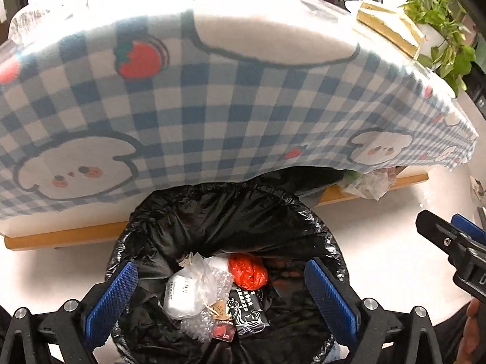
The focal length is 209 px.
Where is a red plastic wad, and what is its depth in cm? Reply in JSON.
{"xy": [248, 271], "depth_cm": 36.3}
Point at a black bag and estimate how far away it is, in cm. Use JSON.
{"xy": [289, 217], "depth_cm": 25.8}
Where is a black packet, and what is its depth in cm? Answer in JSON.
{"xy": [249, 314], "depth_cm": 34.2}
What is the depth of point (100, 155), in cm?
12.8
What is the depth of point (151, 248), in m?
0.252
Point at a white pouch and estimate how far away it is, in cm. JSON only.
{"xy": [187, 288], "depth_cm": 33.5}
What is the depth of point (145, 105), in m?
0.103
